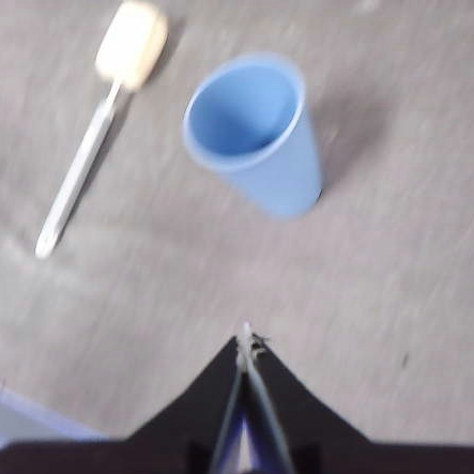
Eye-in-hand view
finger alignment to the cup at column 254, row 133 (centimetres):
0.7 to the right, 2.5 up
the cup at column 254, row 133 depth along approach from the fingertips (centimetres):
27.5
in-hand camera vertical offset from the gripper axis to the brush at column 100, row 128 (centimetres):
1.3 up
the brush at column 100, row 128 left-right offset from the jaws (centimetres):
14.9 to the left
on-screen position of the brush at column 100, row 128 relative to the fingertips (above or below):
above
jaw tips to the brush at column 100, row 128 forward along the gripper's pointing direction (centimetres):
39.7
